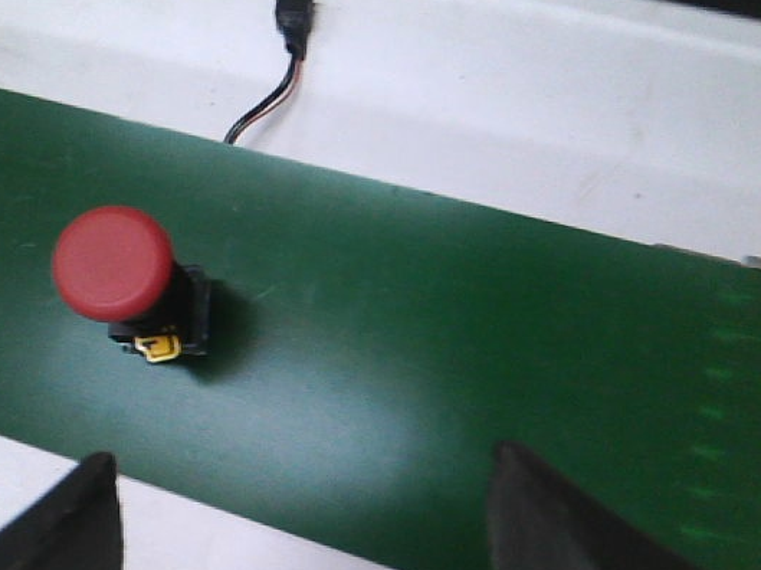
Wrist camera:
**Question:** How much approach distance remains between the fingertips and the red button?
**Answer:** 106 millimetres

**Question:** Sideways, where's the green conveyor belt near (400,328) compared to the fingertips?
**Answer:** 36 millimetres right

**Question:** how far till the fingertips are even with the green conveyor belt
**Answer:** 161 millimetres

